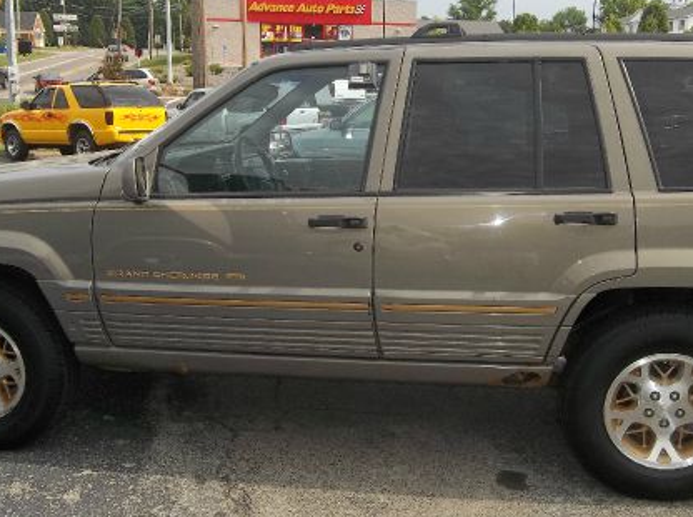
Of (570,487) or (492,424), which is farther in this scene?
(492,424)

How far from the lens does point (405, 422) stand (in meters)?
4.37

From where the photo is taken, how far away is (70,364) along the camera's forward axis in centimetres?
398

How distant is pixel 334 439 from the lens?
13.7 ft

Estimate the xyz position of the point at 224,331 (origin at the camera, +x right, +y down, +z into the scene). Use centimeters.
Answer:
(-51, 30, 365)

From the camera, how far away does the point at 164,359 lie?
3800 millimetres

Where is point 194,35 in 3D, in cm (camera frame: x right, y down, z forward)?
(-366, -535, 2120)

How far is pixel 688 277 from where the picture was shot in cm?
323

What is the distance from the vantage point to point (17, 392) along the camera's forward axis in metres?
3.96

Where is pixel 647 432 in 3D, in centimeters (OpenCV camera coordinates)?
(123, 71, 349)

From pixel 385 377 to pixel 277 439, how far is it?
0.84 meters

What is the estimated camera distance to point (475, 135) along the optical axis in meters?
3.44

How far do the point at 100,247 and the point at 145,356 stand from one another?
0.51 metres

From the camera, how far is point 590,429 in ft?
11.3

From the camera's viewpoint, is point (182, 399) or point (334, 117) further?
point (182, 399)

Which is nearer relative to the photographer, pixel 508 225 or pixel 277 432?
pixel 508 225

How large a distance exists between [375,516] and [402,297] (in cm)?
87

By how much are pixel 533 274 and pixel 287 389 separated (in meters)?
1.94

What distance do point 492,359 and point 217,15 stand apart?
2527 inches

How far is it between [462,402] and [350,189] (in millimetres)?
1677

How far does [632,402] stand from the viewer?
137 inches
